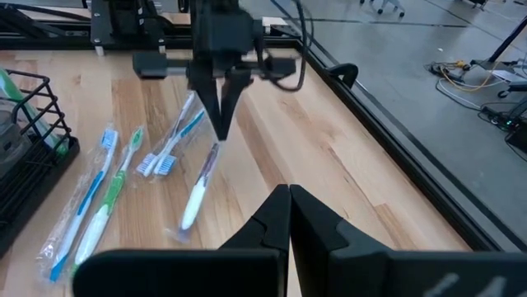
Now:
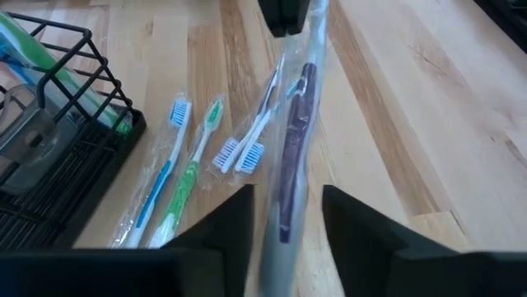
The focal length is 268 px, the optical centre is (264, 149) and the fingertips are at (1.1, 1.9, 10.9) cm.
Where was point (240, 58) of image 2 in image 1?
[156, 102]
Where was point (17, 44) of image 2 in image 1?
[3, 85]
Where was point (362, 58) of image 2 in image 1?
[244, 102]
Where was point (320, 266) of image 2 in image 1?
[216, 228]
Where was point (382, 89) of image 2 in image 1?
[256, 121]
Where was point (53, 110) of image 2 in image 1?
[19, 127]
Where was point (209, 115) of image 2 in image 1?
[133, 138]
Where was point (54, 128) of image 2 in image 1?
[20, 138]
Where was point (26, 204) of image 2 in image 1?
out of view
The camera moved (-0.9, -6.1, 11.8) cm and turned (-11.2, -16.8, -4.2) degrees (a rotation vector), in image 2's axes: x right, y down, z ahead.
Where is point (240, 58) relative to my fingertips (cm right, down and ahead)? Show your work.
Same point in image 1: (156, 102)
Lens distortion: small, but the point shifts too little to triangulate reliably
Estimated depth ~ 31.1 cm
Right of the camera = (x - centre x) * depth / focal length = (240 - 264) * 31.1 / 268 = -2.8 cm
Down from the camera = (y - centre y) * depth / focal length = (58 - 149) * 31.1 / 268 = -10.6 cm
From the fingertips = (right, down, depth) - fingertips = (-2.8, -10.6, 31.1) - (1.1, 1.9, 10.9) = (-3.9, -12.5, 20.2) cm
Is that point where the fingertips would close? no
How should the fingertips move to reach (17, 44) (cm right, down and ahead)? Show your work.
Same point in image 1: (3, 85)
Lens distortion: small
With the camera's turn undone = (3, 85) rotated by (11.2, 16.8, 4.2) degrees = (120, 31)
Disparity in x = 120 - 17 = 103 px
Pixels from centre = 120 - 264 = -144 px
Depth = (focal length * move right - pixels from centre * move ahead) / disparity = (268 * (-0.9) - (-144) * 11.8) / 103 = (-241.2 - (-1699.2)) / 103 = 1458 / 103 = 14.2 cm
Right of the camera = (x - centre x) * depth / focal length = (17 - 264) * 14.2 / 268 = -13.1 cm
Down from the camera = (y - centre y) * depth / focal length = (44 - 149) * 14.2 / 268 = -5.6 cm
From the fingertips = (right, down, depth) - fingertips = (-13.1, -5.6, 14.2) - (1.1, 1.9, 10.9) = (-14.2, -7.5, 3.3) cm
Is that point where the fingertips would close? no
